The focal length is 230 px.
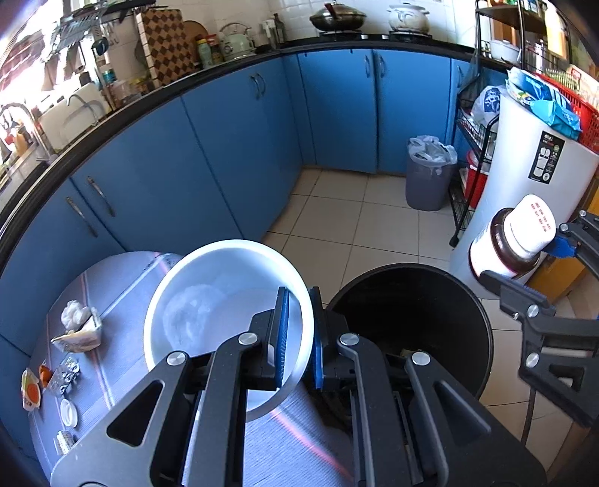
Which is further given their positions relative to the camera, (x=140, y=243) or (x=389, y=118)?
(x=389, y=118)

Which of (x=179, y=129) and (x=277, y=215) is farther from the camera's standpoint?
(x=277, y=215)

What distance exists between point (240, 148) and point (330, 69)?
618 mm

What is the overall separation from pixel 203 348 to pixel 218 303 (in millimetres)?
30

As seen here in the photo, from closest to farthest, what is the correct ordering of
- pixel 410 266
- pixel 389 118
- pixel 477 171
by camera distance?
pixel 410 266
pixel 477 171
pixel 389 118

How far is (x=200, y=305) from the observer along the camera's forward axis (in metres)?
0.123

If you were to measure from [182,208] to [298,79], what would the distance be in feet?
2.928

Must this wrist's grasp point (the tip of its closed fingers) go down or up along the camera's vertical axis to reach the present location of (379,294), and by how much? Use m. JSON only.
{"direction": "down", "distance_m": 0.042}

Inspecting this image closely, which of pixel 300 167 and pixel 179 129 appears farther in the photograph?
pixel 300 167

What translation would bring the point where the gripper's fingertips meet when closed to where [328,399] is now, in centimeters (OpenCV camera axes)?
(3.1, 12.8, 6.6)

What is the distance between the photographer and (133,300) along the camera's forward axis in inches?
8.77

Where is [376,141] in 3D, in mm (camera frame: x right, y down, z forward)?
(411, -528, 1102)

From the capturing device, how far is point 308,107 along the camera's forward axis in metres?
1.096

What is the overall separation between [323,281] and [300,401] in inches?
30.24

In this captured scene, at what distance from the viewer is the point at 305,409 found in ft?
0.440

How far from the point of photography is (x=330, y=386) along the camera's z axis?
0.065 meters

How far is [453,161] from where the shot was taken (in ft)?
2.680

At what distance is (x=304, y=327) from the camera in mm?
86

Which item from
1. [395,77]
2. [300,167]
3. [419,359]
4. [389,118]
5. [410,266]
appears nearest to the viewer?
[419,359]

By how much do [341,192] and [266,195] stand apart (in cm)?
43.8

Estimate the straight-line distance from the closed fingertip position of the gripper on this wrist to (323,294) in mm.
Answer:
756

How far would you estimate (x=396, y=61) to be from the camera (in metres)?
0.746

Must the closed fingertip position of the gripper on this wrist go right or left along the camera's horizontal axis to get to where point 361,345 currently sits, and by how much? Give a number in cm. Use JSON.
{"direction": "right", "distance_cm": 2.2}

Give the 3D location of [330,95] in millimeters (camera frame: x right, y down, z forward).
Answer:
(159, -737, 996)

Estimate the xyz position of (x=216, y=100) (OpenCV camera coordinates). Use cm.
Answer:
(-26.5, -45.1, 60.7)

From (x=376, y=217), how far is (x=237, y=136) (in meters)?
0.732

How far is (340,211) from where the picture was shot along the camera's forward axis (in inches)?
44.99
